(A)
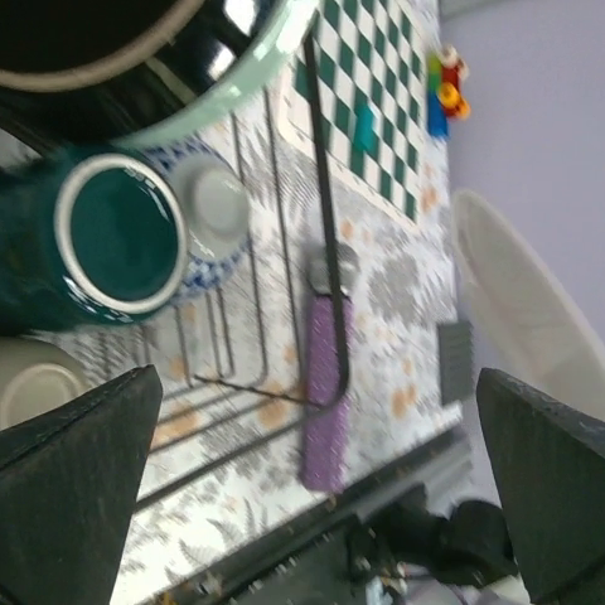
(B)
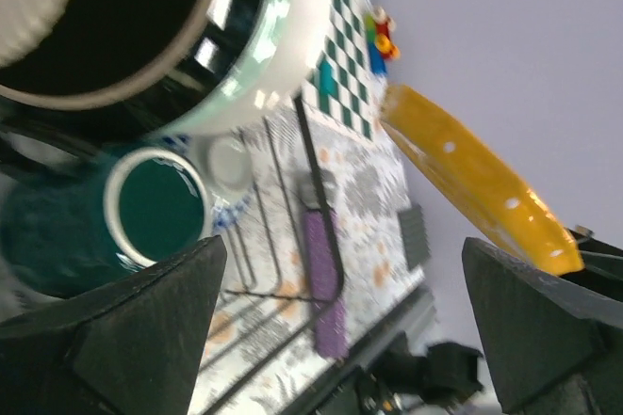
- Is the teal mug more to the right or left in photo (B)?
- Left.
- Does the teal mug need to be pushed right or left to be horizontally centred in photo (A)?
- Right.
